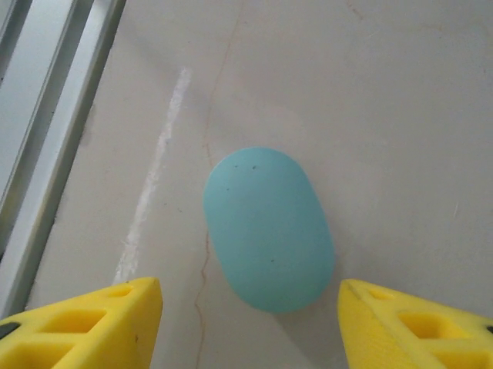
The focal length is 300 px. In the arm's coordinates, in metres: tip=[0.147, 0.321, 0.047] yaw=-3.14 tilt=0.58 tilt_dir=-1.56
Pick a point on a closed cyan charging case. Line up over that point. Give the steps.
Closed cyan charging case: at (268, 227)
Going straight down, the gripper lands at: (249, 280)
Offset right in the image ≈ 0.007 m
Offset up in the image ≈ 0.020 m
Image right, in the arm's axes = (cos(yaw), sin(yaw)) = (cos(-3.14), sin(-3.14)) = (-1.000, -0.002)
Image up, in the arm's axes = (-sin(yaw), cos(yaw)) = (0.002, -1.000)
Move = offset right * image right + offset up * image up = 0.007 * (-1.000, -0.002) + 0.020 * (0.002, -1.000) = (-0.007, -0.020) m
Goal = tip + move = (0.147, 0.321) + (-0.007, -0.020) = (0.140, 0.301) m
Distance to move = sqrt((-0.007)^2 + (-0.020)^2) = 0.021 m
Lined up before the move (within 0.02 m)? 0.021 >= 0.02, so no
